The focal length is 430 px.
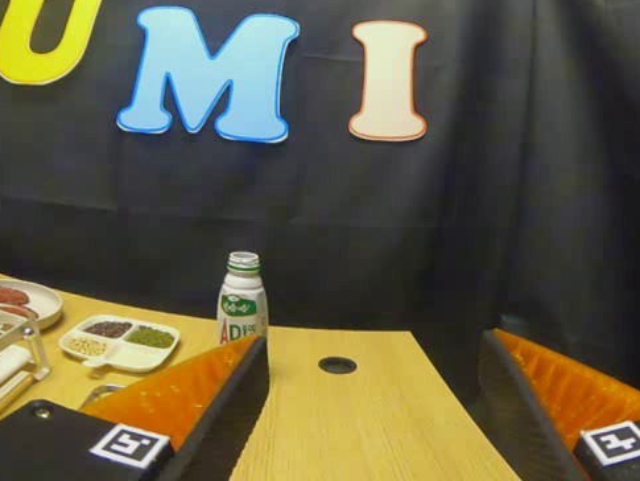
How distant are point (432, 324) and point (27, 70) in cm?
110.3

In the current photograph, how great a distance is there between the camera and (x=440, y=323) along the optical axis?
2.992 ft

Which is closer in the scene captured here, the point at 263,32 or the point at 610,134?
the point at 610,134

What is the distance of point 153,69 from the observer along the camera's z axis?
76.6 cm

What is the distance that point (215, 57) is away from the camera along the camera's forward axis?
0.780 m

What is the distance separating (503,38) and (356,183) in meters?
0.508

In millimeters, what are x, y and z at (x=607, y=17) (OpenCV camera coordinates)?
(535, -463, 572)

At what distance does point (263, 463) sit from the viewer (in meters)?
0.370

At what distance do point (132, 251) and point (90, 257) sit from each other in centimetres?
9.8

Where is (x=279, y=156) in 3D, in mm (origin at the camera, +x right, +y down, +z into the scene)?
(-83, -186, 834)

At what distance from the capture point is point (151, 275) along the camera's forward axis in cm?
83.4

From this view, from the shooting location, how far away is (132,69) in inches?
29.91

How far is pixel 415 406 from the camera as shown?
492 mm

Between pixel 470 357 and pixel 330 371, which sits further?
pixel 470 357

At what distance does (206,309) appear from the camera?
0.861 meters

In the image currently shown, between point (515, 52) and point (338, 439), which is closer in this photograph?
point (338, 439)

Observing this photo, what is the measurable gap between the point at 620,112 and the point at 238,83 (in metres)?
0.730
